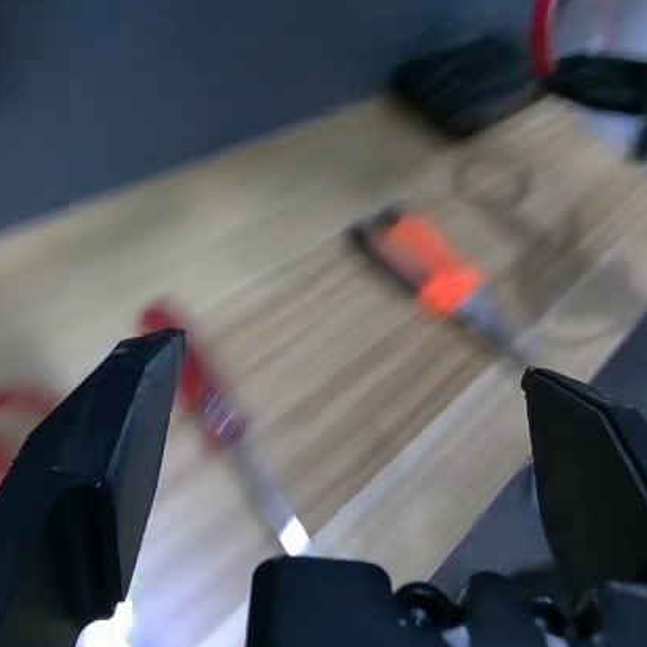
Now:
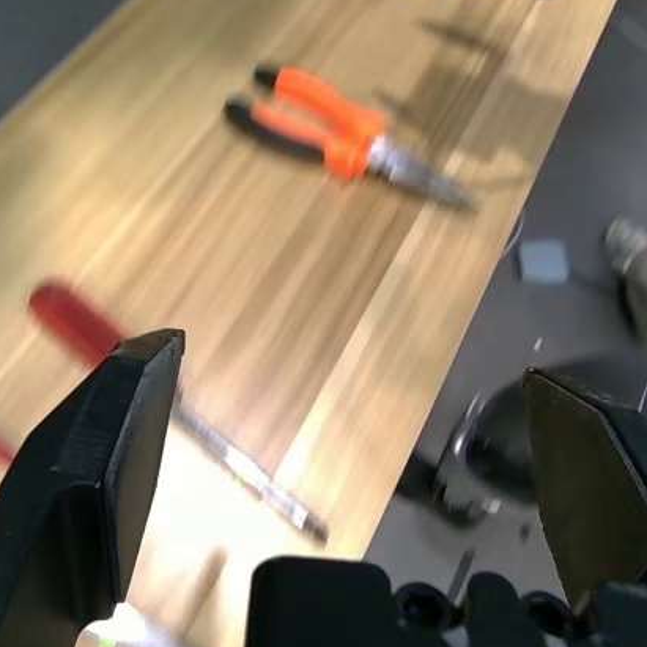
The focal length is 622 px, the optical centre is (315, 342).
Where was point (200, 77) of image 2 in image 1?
[335, 201]
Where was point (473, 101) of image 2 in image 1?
[553, 295]
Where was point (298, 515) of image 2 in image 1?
hidden
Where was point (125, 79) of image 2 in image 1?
[274, 181]
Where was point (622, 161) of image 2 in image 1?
[646, 421]
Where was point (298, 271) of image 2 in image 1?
[373, 374]
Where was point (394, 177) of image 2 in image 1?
[474, 329]
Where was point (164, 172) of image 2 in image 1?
[284, 258]
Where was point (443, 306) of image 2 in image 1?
[491, 447]
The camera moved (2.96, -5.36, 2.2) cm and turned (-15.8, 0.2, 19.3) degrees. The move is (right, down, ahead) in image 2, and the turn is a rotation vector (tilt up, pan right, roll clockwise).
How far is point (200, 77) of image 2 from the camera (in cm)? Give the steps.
Match in image 1: (335, 201)
Lens distortion: small
Corrected for the turn = (335, 201) rotated by (15.8, -0.2, -19.3) degrees = (251, 9)
Disparity in y = 9 − 77 = -68 px
Pixels from centre = 9 − 342 = -333 px
Depth = (focal length × move down − pixels from centre × move ahead) / disparity = (622 × (-5.36) − (-333) × 2.2) / (-68) = (-3333.92 − (-732.6)) / (-68) = -2601.32 / (-68) = 38.3 cm
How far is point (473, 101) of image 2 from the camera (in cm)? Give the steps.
Match in image 1: (553, 295)
Lens distortion: small
Corrected for the turn = (553, 295) rotated by (15.8, -0.2, -19.3) degrees = (508, 33)
Disparity in y = 33 − 101 = -68 px
Pixels from centre = 33 − 342 = -309 px
Depth = (focal length × move down − pixels from centre × move ahead) / disparity = (622 × (-5.36) − (-309) × 2.2) / (-68) = (-3333.92 − (-679.8)) / (-68) = -2654.12 / (-68) = 39.0 cm
